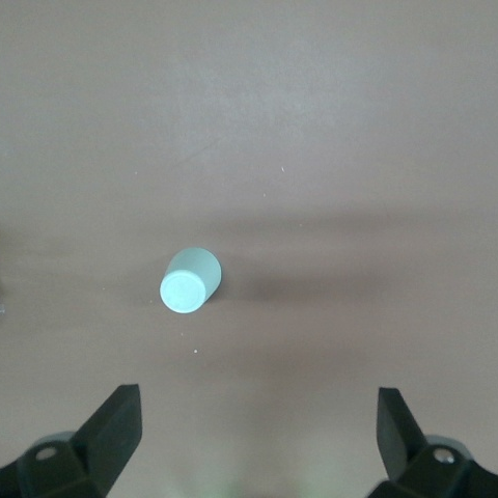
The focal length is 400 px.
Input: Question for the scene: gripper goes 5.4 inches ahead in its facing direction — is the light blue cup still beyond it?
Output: yep
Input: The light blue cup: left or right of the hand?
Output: left
